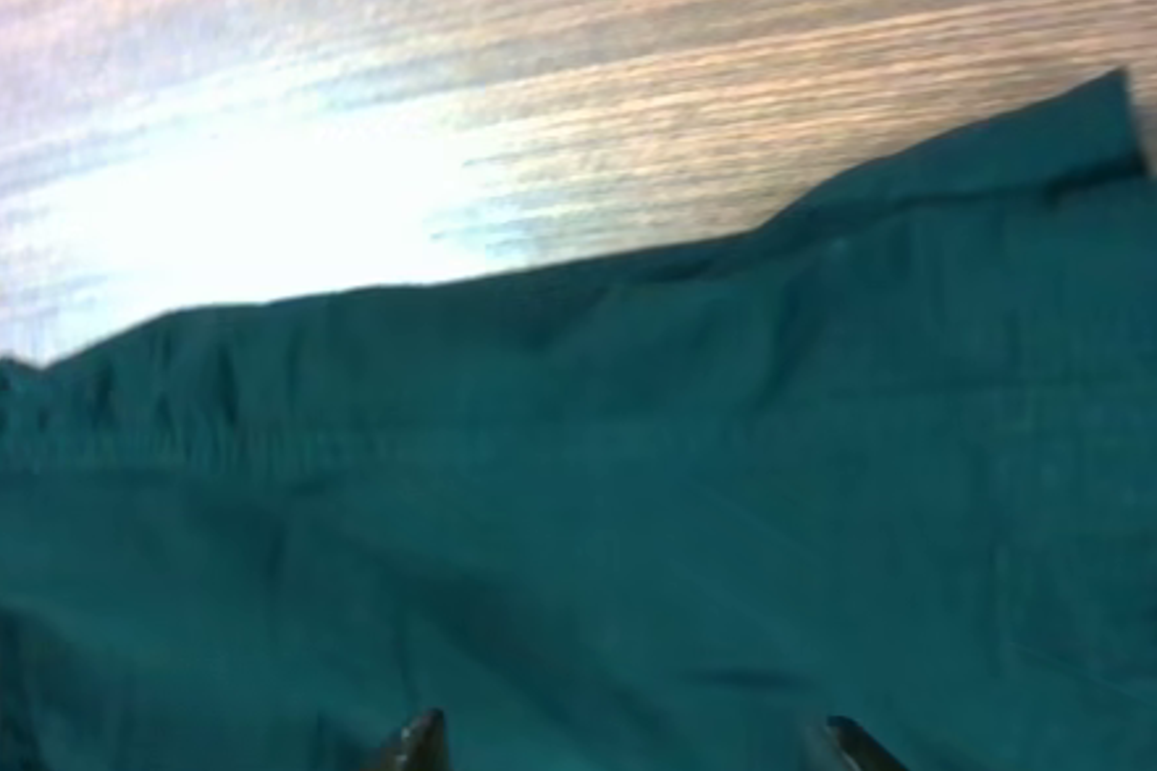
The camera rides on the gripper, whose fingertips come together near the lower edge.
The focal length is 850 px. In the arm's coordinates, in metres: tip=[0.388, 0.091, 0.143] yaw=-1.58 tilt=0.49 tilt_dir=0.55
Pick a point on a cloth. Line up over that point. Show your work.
Cloth: pixel (872, 460)
Where the gripper would land: (794, 558)
Gap right in the image ~ 0.021 m
Gap up in the image ~ 0.028 m
Image right, in the arm's axes = (cos(yaw), sin(yaw)) = (cos(-1.58), sin(-1.58)) = (-0.009, -1.000)
Image up, in the arm's axes = (-sin(yaw), cos(yaw)) = (1.000, -0.009)
Move = gap right * image right + gap up * image up = 0.021 * (-0.009, -1.000) + 0.028 * (1.000, -0.009) = (0.028, -0.021) m
Target = tip + move = (0.388, 0.091) + (0.028, -0.021) = (0.416, 0.070) m
Length of the move = sqrt(0.028**2 + (-0.021)**2) = 0.035 m
Lined up to begin with (within 0.02 m)? 0.035 >= 0.02, so no
